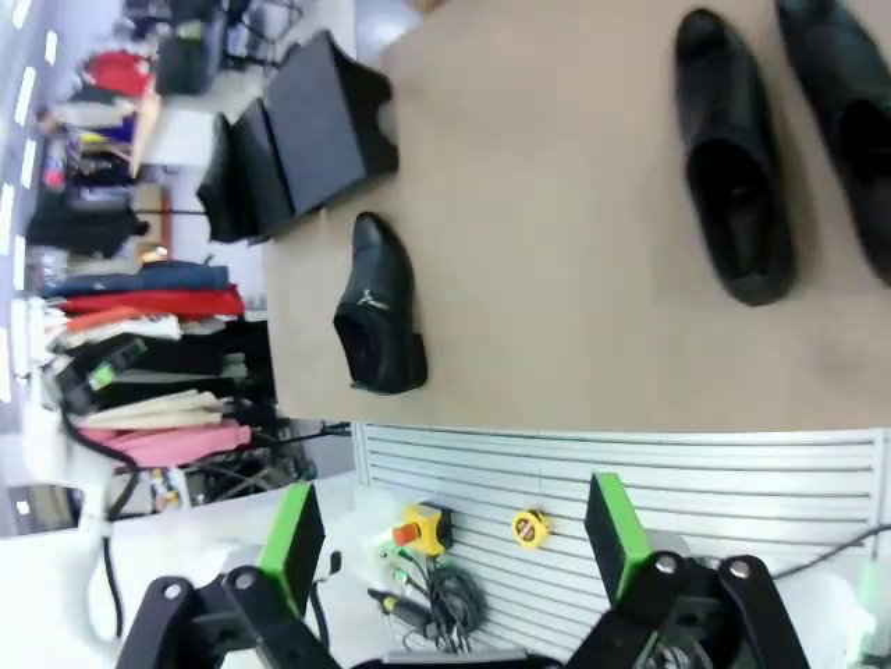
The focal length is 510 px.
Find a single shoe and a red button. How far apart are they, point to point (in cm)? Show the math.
Single shoe: pixel (379, 301), depth: about 66.2 cm
Red button: pixel (409, 531), depth: about 86.6 cm
Offset across the image: about 39.3 cm
Depth offset = 86.6 - 66.2 = 20.4 cm
Total distance = sqrt(offset across the image^2 + depth offset^2) = sqrt(39.3^2 + 20.4^2) = 44.3 cm
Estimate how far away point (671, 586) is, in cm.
9.2
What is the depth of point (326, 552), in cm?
86.6
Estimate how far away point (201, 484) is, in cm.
319.7
